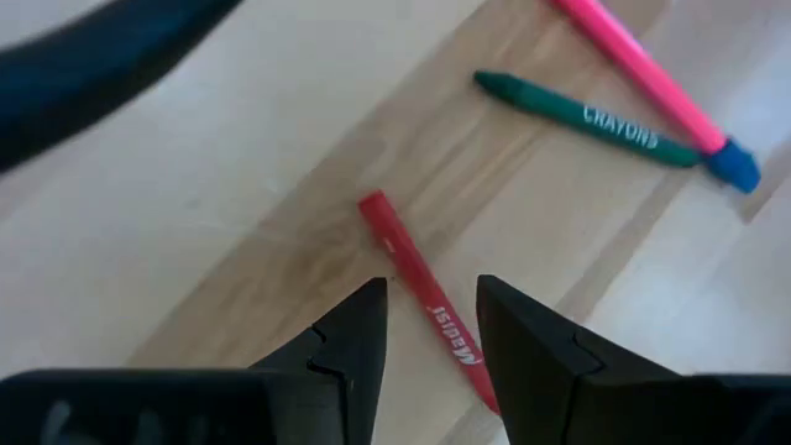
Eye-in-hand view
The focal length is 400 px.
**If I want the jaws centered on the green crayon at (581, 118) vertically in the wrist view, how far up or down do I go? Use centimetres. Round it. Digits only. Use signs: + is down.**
-4

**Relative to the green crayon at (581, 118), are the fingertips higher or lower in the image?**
lower

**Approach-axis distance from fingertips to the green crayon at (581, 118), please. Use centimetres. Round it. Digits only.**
4

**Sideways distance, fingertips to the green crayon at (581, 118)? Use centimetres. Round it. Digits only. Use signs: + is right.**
5

